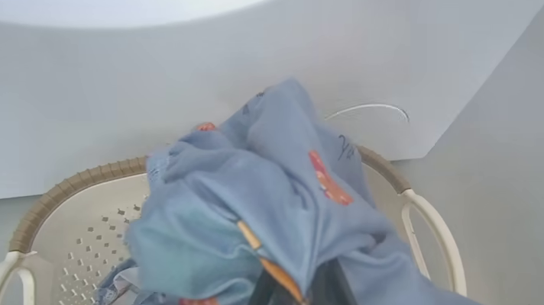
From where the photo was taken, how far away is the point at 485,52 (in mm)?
291

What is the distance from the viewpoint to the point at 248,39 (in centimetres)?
24.9

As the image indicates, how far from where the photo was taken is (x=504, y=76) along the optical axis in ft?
1.794

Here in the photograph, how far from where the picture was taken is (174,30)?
238 mm

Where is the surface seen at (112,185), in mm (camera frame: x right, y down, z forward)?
(-114, 25, 284)

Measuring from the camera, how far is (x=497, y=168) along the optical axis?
1.496ft

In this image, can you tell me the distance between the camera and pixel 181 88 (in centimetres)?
27.9

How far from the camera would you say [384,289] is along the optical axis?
0.308 ft

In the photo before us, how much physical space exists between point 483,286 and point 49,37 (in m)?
0.433

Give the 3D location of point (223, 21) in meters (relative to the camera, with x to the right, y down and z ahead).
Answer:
(-0.028, -0.077, 0.237)

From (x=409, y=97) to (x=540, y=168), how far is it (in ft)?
0.904

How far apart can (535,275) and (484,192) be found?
0.110 m

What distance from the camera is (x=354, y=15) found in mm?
244

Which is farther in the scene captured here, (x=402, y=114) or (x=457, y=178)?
(x=457, y=178)

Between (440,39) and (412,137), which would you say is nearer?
(440,39)

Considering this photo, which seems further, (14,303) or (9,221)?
(9,221)

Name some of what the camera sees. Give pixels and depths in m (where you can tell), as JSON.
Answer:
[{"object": "clothes", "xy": [296, 194]}, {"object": "basket", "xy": [80, 231], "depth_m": 0.287}]

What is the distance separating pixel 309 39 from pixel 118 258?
0.242 metres
